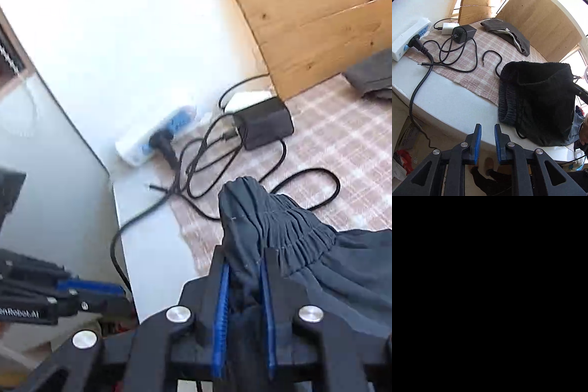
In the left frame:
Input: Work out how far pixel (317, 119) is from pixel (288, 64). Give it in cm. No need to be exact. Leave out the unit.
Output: 11
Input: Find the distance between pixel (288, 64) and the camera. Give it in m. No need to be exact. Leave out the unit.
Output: 0.40
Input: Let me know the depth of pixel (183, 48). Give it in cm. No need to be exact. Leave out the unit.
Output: 41
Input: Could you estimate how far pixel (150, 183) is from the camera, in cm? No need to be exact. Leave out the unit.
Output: 43
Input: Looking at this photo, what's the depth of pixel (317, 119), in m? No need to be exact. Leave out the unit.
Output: 0.36
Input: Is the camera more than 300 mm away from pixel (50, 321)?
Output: No
